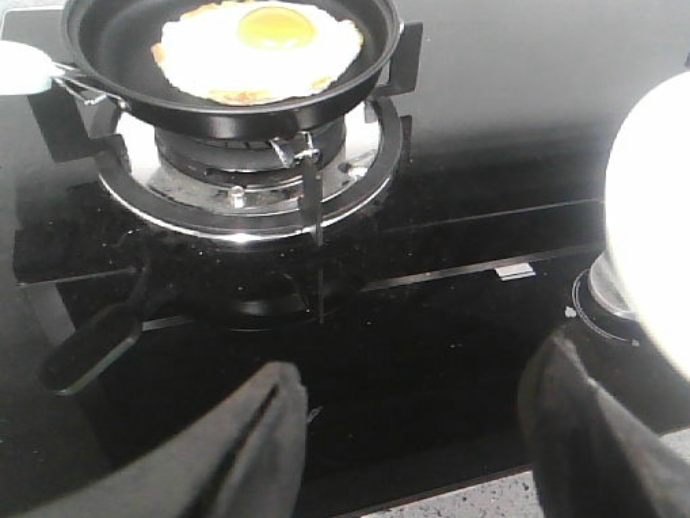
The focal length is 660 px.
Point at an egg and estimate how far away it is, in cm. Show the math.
Pixel: (236, 53)
Endpoints: (152, 52), (358, 52)
Size in the image = 358 - 152 = 206 px
Real size ~ 10.3 cm
Depth = focal length * real size / size in the image = 660 * 10.3 / 206 = 33.0 cm
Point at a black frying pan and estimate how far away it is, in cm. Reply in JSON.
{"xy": [115, 14], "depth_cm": 35.3}
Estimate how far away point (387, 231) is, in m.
0.367
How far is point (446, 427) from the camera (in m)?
0.292
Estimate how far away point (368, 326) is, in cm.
32.3
